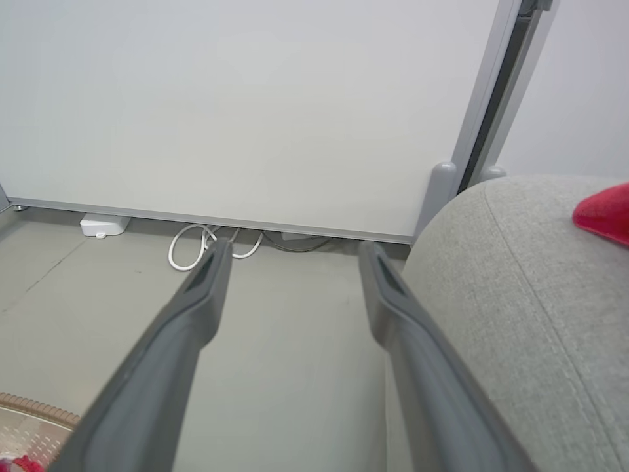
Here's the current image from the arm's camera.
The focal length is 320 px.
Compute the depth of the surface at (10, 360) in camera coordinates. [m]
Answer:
The depth is 0.46 m.
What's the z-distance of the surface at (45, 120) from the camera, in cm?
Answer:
I'd say 57 cm.
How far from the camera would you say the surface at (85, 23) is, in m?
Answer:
Roughly 0.47 m.
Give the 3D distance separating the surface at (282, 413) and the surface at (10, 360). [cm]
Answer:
Around 43 cm.
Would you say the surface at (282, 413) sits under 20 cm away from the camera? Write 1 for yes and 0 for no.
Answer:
0
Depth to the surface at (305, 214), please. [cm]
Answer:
The surface at (305, 214) sits about 65 cm away.
